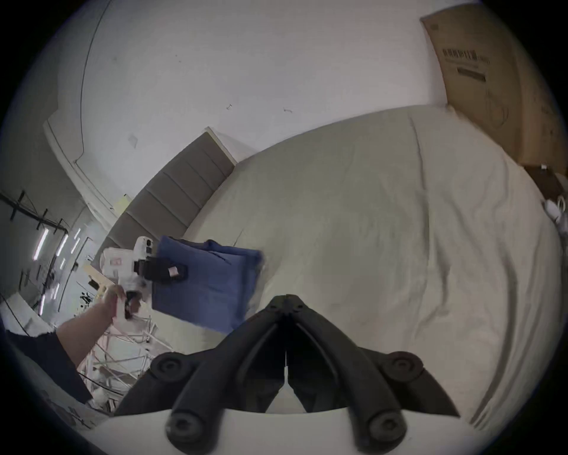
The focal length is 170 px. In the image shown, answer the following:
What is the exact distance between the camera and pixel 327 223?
366mm

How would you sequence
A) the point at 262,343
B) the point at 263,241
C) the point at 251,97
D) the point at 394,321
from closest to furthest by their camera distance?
the point at 262,343
the point at 394,321
the point at 263,241
the point at 251,97

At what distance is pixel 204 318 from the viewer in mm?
322

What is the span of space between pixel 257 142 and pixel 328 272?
42.35 inches

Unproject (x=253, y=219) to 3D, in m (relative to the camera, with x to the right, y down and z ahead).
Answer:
(-0.099, -0.026, 0.540)

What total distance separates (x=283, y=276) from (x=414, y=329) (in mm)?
258

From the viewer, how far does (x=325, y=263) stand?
0.307 metres

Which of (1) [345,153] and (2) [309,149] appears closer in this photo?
(1) [345,153]

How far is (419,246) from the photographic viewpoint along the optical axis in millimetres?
223

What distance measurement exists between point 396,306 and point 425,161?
0.374 meters

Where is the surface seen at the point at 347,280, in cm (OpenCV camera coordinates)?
(10.8, 9.0, 26.3)

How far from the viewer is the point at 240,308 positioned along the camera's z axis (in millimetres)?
326

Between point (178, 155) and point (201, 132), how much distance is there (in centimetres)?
39.9

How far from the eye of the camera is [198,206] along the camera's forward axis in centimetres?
95.8

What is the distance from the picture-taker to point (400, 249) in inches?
9.55

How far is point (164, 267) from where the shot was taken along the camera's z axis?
0.301 m

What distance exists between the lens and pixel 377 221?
0.990ft

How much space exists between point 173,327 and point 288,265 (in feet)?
1.448

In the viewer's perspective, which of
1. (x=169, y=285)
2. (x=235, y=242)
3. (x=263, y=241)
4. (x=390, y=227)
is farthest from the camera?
(x=235, y=242)

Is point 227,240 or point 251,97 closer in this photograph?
point 227,240

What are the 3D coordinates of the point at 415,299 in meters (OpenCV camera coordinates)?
(0.193, 0.105, 0.182)

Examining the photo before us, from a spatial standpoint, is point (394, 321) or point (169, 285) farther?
point (169, 285)

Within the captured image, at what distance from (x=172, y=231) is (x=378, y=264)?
959 millimetres
